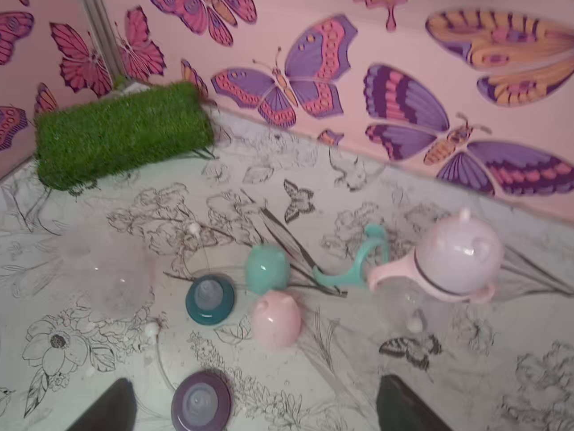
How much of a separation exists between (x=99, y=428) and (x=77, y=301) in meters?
0.427

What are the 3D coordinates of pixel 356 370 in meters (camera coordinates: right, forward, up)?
(0.085, 0.385, -0.182)

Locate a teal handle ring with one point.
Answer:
(366, 251)

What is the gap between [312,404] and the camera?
358 millimetres

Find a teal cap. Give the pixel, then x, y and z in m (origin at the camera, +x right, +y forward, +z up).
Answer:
(268,269), at (-0.029, 0.413, -0.070)

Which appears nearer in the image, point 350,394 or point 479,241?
point 479,241

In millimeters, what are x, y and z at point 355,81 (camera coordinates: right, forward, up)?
(120, 570, 227)

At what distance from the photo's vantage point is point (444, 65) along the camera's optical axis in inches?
19.86

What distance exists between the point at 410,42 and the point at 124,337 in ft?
1.932

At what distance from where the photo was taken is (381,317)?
0.430m

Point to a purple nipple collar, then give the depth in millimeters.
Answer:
[201,408], 319 millimeters

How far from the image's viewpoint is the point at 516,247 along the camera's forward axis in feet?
1.695

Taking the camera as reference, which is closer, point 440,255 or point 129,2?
point 440,255

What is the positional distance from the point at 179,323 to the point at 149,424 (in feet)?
0.369

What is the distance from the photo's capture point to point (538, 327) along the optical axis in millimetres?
440

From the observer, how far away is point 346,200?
0.553 metres

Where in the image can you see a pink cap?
(455, 258)

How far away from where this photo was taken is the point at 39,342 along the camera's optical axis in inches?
14.42

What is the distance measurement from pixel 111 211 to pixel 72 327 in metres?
0.193

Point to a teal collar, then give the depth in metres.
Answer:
[210, 298], 0.393 metres

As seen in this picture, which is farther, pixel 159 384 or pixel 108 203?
pixel 108 203

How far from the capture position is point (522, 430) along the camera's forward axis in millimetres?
366
